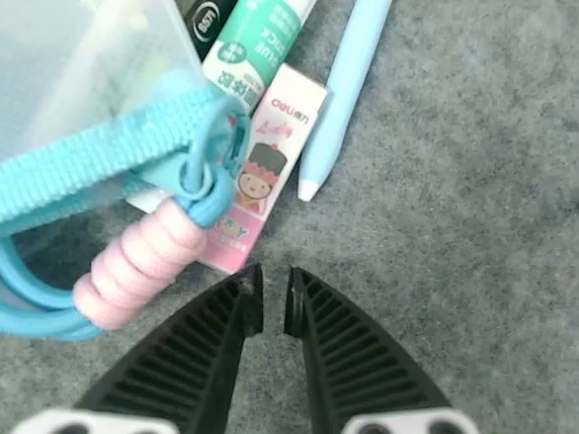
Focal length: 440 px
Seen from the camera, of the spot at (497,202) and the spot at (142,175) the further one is the spot at (497,202).
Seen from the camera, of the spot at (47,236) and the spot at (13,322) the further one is the spot at (47,236).
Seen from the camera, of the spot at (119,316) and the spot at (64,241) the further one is the spot at (64,241).
